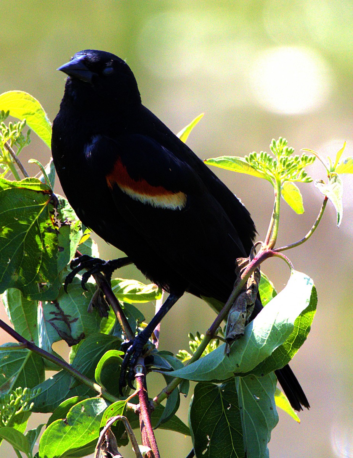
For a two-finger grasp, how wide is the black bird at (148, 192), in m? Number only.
0.070
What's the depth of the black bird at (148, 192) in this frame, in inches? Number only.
15.8
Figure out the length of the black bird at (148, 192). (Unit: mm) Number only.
229
